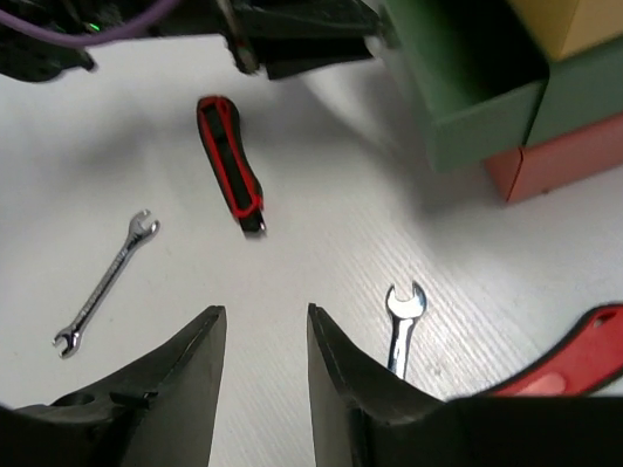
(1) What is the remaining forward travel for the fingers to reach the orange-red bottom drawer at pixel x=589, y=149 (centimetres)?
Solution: 16.3 cm.
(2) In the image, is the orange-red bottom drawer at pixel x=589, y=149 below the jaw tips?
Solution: No.
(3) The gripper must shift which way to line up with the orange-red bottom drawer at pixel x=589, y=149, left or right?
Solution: Right.
